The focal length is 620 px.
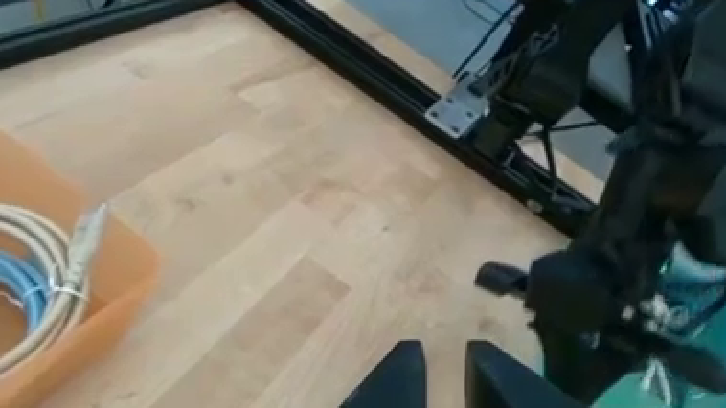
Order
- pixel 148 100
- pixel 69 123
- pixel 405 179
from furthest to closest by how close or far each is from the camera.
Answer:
pixel 405 179 → pixel 148 100 → pixel 69 123

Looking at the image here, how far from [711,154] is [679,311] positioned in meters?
0.102

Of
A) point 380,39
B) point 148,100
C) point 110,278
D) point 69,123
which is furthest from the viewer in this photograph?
point 380,39

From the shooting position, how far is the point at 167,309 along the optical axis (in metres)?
0.436

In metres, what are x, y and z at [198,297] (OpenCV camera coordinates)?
(-0.120, 0.069, 0.453)

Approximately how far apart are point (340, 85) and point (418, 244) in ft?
0.818

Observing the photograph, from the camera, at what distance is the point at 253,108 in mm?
650

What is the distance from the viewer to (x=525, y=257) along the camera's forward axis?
0.658m

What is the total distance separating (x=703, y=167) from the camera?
33.4 centimetres

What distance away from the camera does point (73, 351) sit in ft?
1.142

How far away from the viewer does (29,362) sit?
322 millimetres

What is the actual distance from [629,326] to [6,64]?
533 mm

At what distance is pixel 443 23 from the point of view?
3.213 m

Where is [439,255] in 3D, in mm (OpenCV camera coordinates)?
(75, 51, 599)

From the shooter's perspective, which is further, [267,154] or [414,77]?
[414,77]

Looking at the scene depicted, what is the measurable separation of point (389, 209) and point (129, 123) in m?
0.252

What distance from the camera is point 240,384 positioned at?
0.416m

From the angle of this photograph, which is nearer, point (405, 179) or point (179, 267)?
point (179, 267)

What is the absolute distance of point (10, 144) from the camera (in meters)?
0.400

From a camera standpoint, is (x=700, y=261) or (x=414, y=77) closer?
(x=700, y=261)

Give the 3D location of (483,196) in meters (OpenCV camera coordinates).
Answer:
(0.138, -0.008, 0.708)

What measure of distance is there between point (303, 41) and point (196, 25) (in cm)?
13.1

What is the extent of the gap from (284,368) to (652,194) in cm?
27.1
